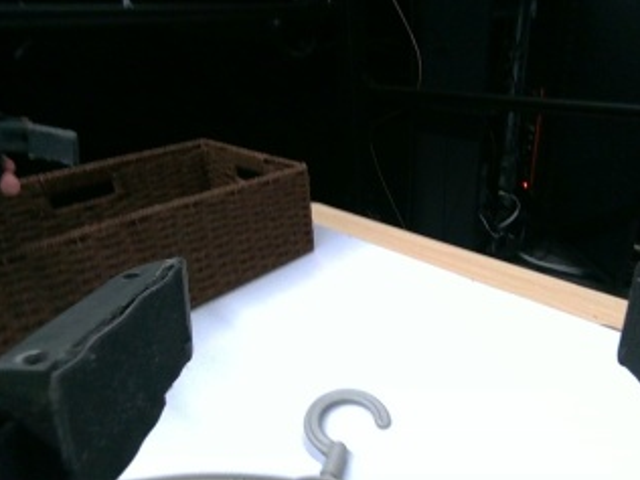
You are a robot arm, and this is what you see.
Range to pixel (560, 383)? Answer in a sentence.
It's 34.9 centimetres away.

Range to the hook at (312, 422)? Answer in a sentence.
It's 33.8 centimetres away.

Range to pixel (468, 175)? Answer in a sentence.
It's 148.9 centimetres away.

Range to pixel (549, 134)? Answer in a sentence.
It's 162.0 centimetres away.

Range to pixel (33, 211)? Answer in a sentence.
It's 59.7 centimetres away.

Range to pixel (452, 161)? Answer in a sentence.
It's 150.3 centimetres away.

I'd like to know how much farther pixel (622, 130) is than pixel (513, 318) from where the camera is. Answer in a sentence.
That's about 82.4 centimetres.

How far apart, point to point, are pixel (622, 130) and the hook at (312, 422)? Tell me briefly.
Roughly 138.7 centimetres.

